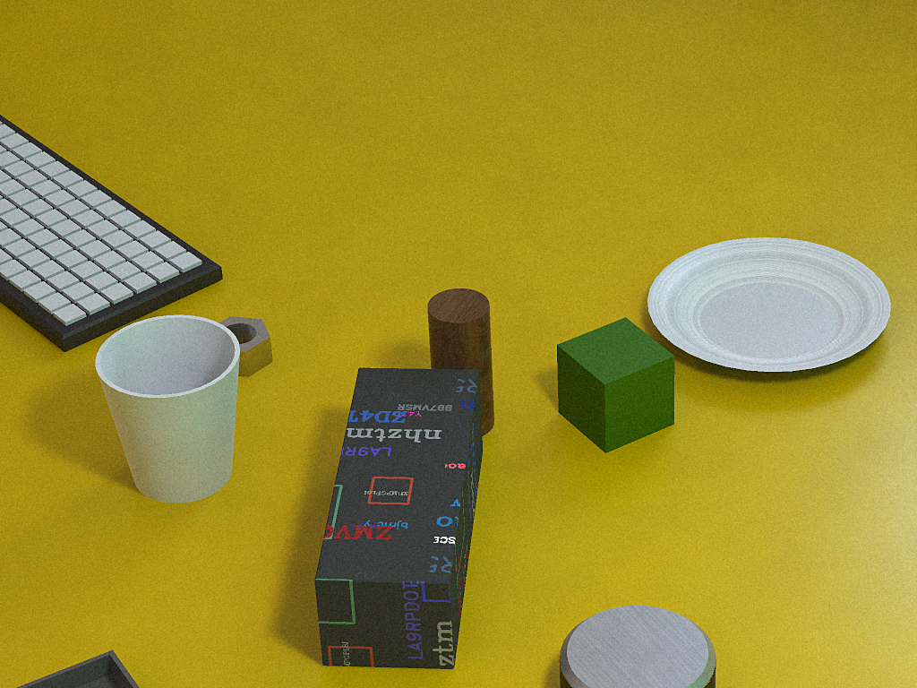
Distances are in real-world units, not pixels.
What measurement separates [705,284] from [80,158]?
0.503 m

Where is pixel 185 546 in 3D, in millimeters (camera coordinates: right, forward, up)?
(-164, 1529, -122)

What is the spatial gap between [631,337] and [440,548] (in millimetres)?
247

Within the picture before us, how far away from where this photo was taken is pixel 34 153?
74.50 inches

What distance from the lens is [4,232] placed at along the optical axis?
5.909 feet

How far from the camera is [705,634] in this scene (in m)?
1.394

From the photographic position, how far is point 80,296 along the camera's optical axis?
1729 mm

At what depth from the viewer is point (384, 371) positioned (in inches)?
61.38

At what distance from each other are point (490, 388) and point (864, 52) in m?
0.566

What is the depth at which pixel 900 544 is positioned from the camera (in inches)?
59.13

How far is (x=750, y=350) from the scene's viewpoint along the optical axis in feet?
5.462

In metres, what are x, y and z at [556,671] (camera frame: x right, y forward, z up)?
(0.055, 1.423, -0.183)

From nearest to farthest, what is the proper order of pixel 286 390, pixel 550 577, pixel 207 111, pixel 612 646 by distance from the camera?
pixel 612 646 < pixel 550 577 < pixel 286 390 < pixel 207 111

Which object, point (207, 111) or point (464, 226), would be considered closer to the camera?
point (464, 226)

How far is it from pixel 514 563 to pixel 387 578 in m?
0.128

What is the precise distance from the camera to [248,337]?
1.692 metres

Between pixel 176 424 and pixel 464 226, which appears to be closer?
pixel 176 424
